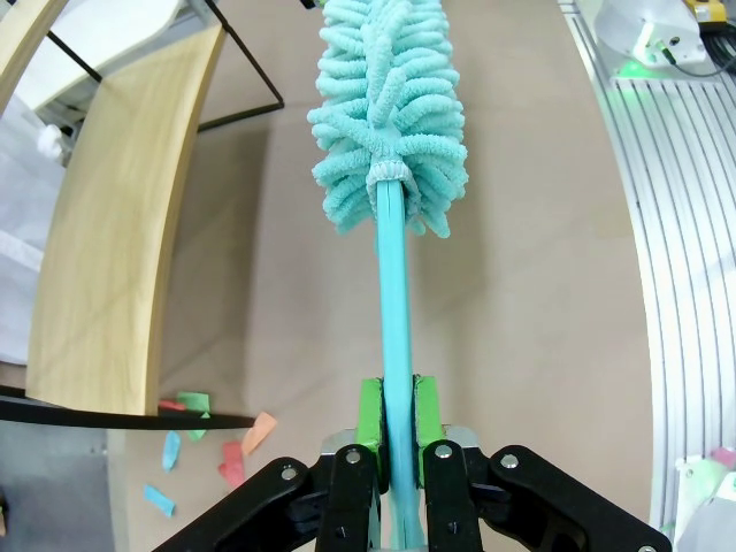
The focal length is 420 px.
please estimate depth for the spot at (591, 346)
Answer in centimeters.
About 34.5 cm
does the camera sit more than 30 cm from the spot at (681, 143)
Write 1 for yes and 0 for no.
1
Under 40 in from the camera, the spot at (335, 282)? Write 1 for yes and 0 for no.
1
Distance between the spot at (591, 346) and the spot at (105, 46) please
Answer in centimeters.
About 118.2 cm
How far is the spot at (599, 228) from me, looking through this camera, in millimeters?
About 371 mm
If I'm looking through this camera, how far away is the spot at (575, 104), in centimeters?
About 41.4 cm
